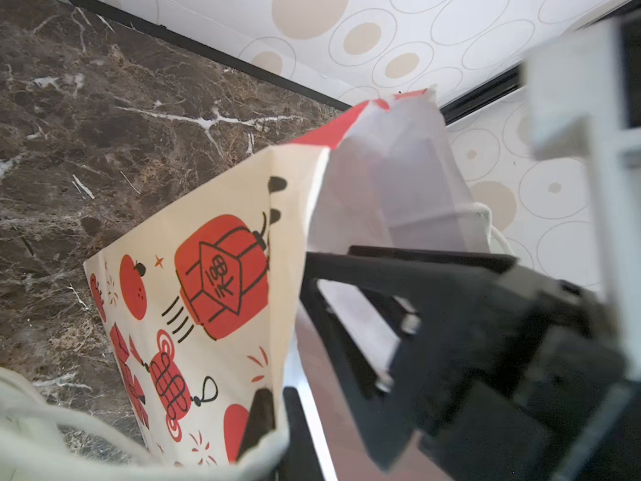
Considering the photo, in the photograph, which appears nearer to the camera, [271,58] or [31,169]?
[31,169]

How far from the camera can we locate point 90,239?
255mm

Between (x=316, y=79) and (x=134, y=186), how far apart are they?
382mm

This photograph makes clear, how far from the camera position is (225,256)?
115 mm

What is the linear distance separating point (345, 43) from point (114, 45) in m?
0.336

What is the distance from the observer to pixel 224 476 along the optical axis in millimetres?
63

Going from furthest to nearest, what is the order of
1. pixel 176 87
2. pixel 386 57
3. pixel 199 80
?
pixel 386 57
pixel 199 80
pixel 176 87

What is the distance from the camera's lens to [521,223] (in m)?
0.658

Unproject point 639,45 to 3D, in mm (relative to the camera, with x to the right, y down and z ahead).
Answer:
(81, -47, 92)

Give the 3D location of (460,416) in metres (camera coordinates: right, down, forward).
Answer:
(0.037, 0.045, 0.093)

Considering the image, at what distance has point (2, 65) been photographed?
230mm

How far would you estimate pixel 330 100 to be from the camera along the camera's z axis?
22.67 inches

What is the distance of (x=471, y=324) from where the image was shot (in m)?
0.092

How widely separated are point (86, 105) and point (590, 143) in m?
0.368

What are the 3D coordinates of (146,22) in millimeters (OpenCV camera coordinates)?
(-218, -256, 352)

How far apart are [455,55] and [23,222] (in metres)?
0.666

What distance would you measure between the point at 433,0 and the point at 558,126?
1.529 feet

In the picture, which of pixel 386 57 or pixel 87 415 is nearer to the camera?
pixel 87 415

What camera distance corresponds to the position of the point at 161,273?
0.142 metres

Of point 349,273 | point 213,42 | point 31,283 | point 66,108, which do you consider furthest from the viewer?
point 213,42

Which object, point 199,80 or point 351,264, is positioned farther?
point 199,80

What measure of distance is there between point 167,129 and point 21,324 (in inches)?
8.82

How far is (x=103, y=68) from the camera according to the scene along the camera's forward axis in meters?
0.292
